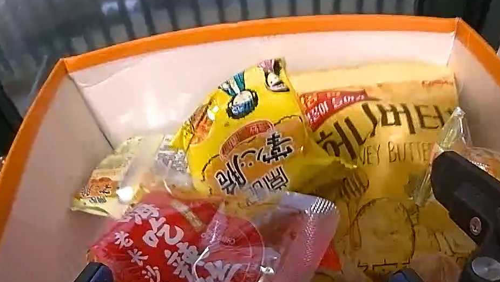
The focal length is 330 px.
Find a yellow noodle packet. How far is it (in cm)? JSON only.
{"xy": [247, 142], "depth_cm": 17.3}
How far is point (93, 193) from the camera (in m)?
0.20
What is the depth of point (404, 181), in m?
0.16
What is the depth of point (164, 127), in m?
0.25
